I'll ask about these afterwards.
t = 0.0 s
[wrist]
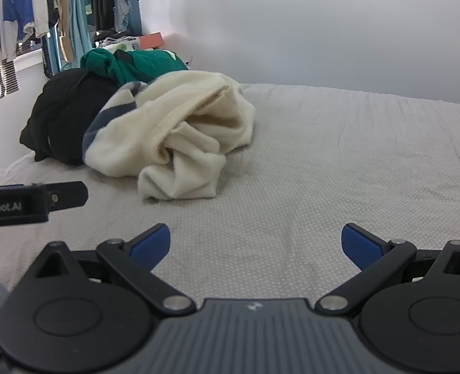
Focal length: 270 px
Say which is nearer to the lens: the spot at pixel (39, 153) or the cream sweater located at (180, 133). Checking the spot at pixel (39, 153) against the cream sweater located at (180, 133), the one with less depth is the cream sweater located at (180, 133).
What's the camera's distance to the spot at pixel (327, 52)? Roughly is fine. The camera is separated from the spot at pixel (327, 52) by 1.5 metres.
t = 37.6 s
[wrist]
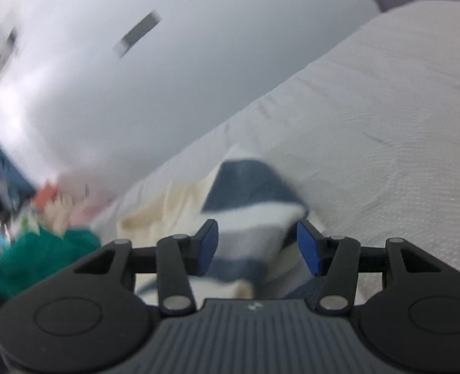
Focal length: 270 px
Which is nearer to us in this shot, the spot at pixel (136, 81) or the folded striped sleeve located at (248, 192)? Weighing the spot at pixel (136, 81) against the folded striped sleeve located at (248, 192) for camera distance, the nearer is the folded striped sleeve located at (248, 192).
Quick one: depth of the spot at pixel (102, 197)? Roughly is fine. The spot at pixel (102, 197) lies at roughly 1.8 metres from the camera.
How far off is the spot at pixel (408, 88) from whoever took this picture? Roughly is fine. Seen from the camera, the spot at pixel (408, 88) lies at a depth of 0.3 metres.
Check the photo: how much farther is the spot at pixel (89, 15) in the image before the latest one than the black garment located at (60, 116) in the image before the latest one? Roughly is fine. With the black garment located at (60, 116) in the image before the latest one set to zero depth, the spot at pixel (89, 15) in the image before the latest one sits at 0.9 metres.
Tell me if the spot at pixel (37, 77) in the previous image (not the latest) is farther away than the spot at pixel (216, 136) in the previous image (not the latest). Yes.
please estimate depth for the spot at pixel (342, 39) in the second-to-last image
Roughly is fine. Relative to the camera, the spot at pixel (342, 39) in the second-to-last image sits at a depth of 1.4 metres.
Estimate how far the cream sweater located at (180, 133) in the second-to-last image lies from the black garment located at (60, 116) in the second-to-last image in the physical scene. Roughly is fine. distance from the black garment located at (60, 116) in the second-to-last image to the cream sweater located at (180, 133) in the second-to-last image is roughly 0.4 metres
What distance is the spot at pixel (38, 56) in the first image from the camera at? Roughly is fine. The spot at pixel (38, 56) in the first image sits 1.3 metres from the camera.
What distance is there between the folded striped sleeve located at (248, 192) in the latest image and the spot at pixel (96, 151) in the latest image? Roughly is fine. The folded striped sleeve located at (248, 192) in the latest image and the spot at pixel (96, 151) in the latest image are 1.7 metres apart.
